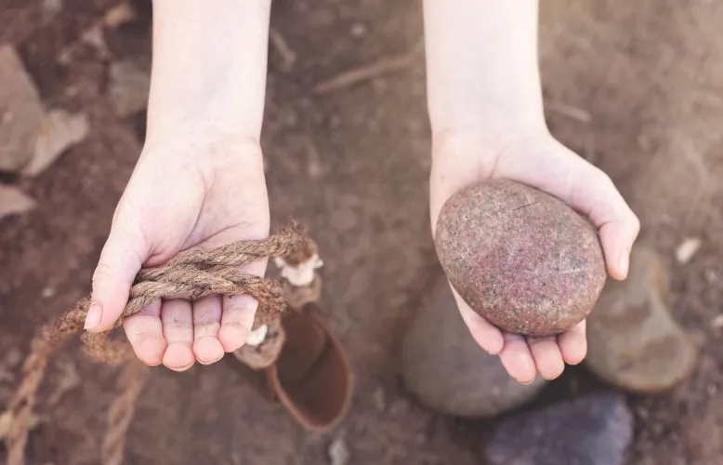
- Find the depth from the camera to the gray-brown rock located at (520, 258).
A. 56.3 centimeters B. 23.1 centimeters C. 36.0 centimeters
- A
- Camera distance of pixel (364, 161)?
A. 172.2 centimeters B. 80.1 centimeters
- B
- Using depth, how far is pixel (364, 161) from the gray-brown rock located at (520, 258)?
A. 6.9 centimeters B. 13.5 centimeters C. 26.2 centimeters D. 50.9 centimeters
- C
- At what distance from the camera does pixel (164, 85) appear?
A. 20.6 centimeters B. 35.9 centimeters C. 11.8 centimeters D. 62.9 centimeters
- D
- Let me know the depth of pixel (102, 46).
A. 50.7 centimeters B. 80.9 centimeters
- B
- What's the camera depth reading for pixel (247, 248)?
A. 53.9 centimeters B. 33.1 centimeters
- A
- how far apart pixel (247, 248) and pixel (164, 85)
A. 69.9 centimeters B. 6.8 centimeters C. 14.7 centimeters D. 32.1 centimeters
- C
